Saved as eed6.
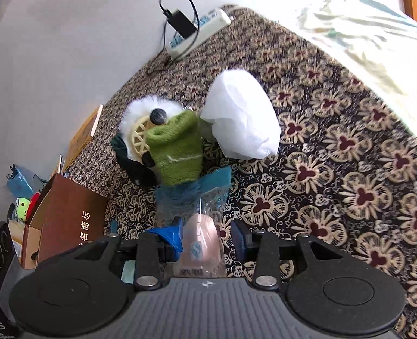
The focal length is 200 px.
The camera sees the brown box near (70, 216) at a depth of 26 centimeters.
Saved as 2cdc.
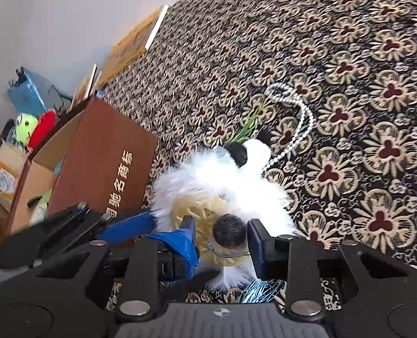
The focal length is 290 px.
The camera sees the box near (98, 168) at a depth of 31 centimeters.
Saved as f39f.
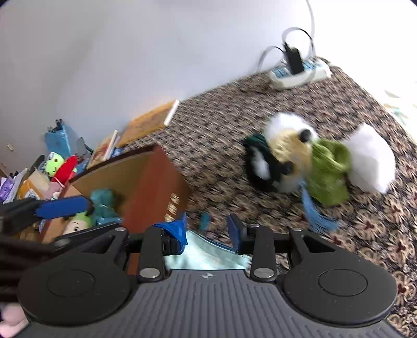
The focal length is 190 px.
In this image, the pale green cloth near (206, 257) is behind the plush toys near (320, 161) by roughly 4 centimeters.
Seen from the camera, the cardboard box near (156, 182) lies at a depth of 26 centimeters.
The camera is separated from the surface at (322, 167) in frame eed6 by 15 centimeters.
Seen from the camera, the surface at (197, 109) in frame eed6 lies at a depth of 29 centimeters.
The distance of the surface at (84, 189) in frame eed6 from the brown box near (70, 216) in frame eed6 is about 6 centimeters.
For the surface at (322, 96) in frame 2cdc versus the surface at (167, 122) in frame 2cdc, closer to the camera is the surface at (322, 96) in frame 2cdc.
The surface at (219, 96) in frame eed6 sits 16 centimeters from the camera.
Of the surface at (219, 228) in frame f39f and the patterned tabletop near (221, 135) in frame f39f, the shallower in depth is the surface at (219, 228) in frame f39f.
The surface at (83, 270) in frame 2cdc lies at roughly 7 centimeters from the camera.
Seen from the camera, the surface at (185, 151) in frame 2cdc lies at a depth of 33 centimeters.
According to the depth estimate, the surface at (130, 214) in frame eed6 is 27 centimeters from the camera.
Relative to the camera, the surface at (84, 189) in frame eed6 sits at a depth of 31 centimeters.
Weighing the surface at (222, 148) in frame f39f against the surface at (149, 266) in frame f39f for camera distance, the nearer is the surface at (149, 266) in frame f39f.
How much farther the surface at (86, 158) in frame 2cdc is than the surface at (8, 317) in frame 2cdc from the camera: 26 centimeters.
